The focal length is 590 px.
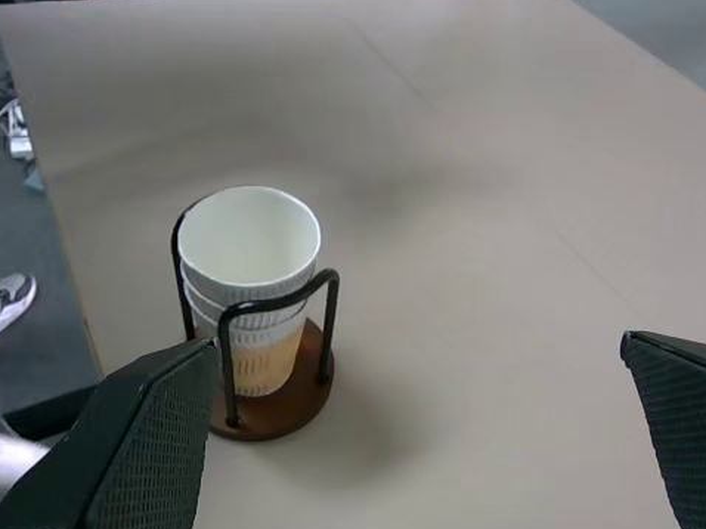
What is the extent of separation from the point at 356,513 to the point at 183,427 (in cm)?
26.0

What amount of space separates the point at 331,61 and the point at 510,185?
25.2 cm

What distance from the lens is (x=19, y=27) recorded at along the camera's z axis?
620mm

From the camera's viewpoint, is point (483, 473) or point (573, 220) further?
point (573, 220)

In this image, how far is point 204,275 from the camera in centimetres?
27.0

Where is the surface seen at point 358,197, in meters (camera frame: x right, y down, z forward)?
(0.005, -0.056, 0.493)

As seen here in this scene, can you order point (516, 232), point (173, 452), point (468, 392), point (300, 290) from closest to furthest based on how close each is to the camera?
point (173, 452)
point (300, 290)
point (468, 392)
point (516, 232)

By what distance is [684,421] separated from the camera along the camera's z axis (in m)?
0.086

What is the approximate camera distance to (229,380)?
12.07 inches

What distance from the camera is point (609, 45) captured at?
0.775 metres

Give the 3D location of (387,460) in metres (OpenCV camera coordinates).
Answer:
(0.020, 0.115, 0.340)

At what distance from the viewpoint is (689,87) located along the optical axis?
726 millimetres

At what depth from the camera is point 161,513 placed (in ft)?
0.247

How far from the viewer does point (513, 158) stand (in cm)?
56.3

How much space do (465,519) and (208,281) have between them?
7.69 inches

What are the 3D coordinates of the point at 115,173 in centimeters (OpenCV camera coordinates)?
(-19.5, -7.5, 48.2)

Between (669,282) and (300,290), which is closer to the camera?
(300,290)

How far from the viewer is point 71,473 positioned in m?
0.063

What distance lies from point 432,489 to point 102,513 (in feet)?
0.982

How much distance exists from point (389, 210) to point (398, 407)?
182mm

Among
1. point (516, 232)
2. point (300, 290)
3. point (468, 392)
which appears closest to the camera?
point (300, 290)

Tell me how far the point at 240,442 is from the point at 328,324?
0.086 m

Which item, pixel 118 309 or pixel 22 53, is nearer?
pixel 118 309
